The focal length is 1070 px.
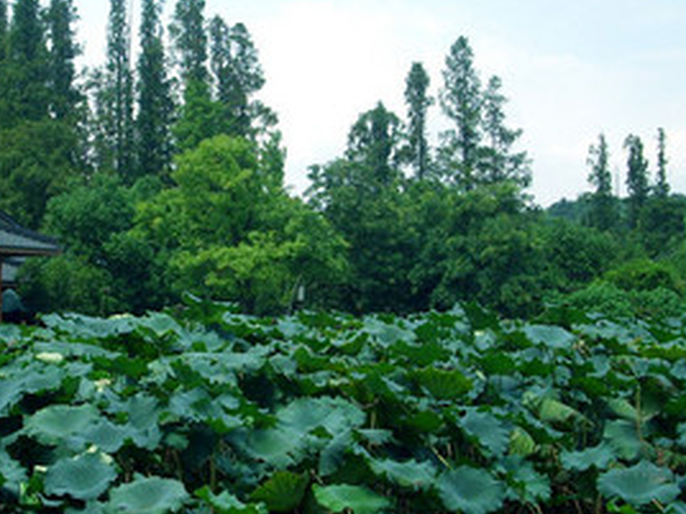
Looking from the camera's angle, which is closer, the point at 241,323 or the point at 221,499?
the point at 221,499

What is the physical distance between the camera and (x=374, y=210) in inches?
1187

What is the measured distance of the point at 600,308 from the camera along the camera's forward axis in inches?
818

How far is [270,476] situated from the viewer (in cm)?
344

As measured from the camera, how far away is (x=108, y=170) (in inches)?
1663

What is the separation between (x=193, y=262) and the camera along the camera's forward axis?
26.0m

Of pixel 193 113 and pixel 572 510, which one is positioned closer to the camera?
pixel 572 510

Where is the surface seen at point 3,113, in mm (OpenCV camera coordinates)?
(-12791, -5408, 39313)

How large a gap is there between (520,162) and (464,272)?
20.4 metres

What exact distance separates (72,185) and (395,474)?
95.9ft

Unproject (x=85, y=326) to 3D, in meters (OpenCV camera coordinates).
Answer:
(-1.33, 0.36, 5.46)

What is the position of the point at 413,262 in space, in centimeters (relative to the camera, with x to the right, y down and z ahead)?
(187, 12, 2968)

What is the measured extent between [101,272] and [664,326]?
67.2ft

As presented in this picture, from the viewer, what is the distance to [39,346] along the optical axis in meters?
4.81

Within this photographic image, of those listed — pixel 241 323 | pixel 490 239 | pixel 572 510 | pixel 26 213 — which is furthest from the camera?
pixel 26 213

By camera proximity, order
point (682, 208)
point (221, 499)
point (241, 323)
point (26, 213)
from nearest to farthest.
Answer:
1. point (221, 499)
2. point (241, 323)
3. point (26, 213)
4. point (682, 208)

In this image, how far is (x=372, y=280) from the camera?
29746 mm

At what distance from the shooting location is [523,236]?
28804 mm

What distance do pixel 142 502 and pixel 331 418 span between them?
850 millimetres

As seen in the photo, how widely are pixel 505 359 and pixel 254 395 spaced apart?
3.43 feet

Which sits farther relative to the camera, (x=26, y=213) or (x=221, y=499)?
(x=26, y=213)

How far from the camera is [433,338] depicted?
16.9ft

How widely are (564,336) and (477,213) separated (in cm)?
2469
